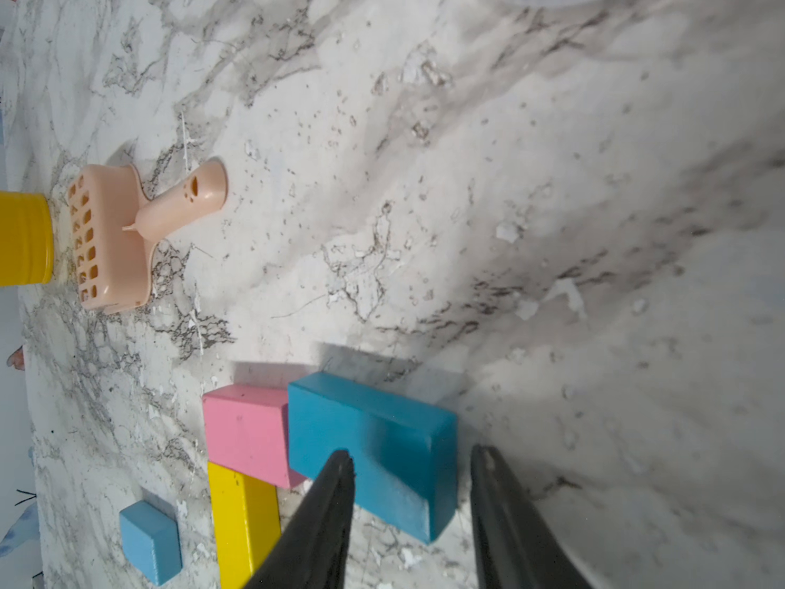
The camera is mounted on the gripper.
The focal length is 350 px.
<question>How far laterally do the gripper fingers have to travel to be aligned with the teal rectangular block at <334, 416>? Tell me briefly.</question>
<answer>About 2.3 centimetres left.</answer>
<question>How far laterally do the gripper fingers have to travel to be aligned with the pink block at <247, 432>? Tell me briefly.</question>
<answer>About 6.4 centimetres left.</answer>
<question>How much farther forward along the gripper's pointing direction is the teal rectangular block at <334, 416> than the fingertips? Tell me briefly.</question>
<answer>Still 1.8 centimetres.</answer>
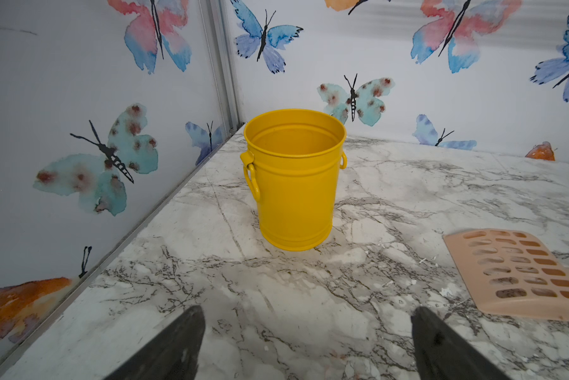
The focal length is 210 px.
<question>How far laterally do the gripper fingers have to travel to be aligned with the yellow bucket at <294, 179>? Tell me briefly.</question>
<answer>About 1.0 centimetres left.</answer>
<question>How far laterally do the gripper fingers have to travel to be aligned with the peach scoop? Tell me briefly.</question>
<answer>About 19.7 centimetres right.</answer>
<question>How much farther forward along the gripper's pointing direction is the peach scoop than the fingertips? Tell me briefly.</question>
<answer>Still 8.4 centimetres.</answer>
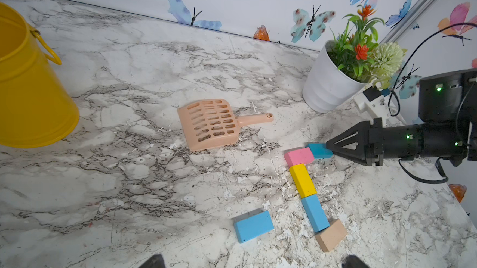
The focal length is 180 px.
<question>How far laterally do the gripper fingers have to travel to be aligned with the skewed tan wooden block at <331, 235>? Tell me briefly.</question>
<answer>About 13.7 centimetres right.</answer>
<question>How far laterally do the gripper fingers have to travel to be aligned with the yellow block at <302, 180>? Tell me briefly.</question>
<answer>About 9.3 centimetres right.</answer>
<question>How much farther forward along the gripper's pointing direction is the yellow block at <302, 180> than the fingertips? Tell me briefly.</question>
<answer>Still 22.8 centimetres.</answer>
